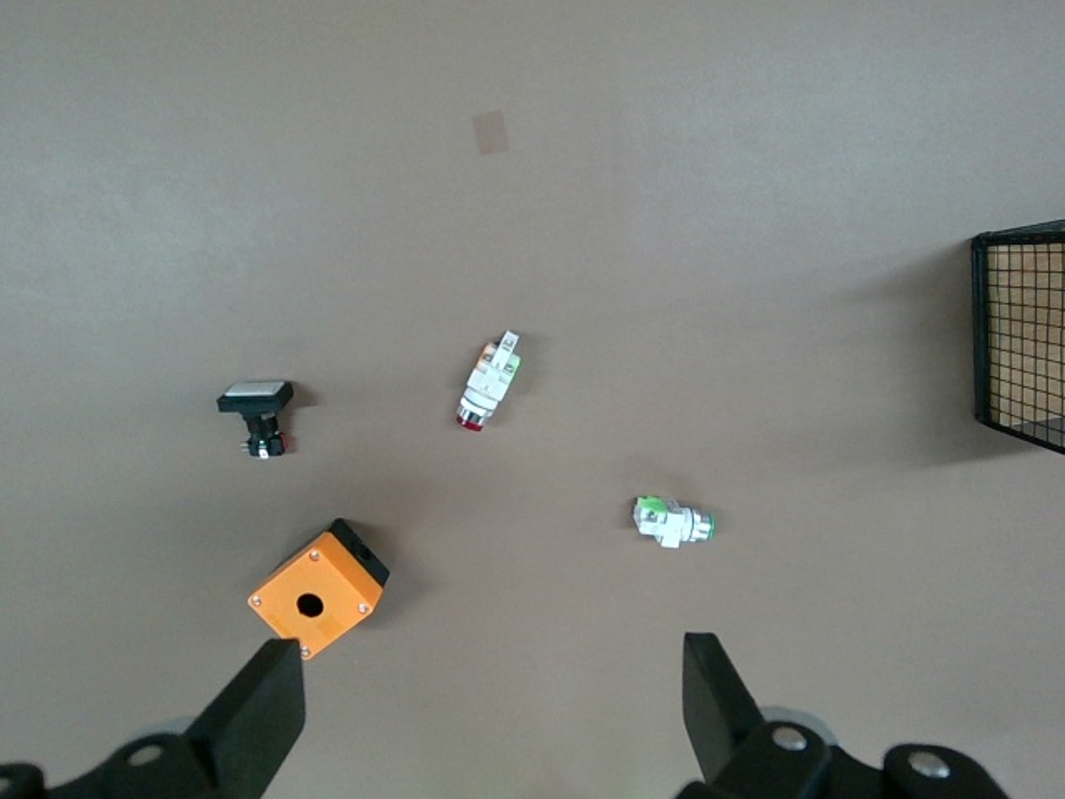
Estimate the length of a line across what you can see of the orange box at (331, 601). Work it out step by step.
Real size ≈ 7.3 cm
Edge pixels: (292, 557), (353, 626)
Size in pixels = √((353 − 292)² + (626 − 557)²) = 92 px
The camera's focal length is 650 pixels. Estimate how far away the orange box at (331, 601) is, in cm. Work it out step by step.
Depth = focal length × real size ÷ size in pixels = 650 × 7.3 ÷ 92 = 51.6 cm
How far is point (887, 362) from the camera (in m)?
0.533
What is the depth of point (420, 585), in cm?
58.0
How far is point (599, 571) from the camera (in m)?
0.577
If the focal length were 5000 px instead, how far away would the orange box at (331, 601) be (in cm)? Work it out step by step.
Depth = focal length × real size ÷ size in pixels = 5000 × 7.3 ÷ 92 = 396.7 cm
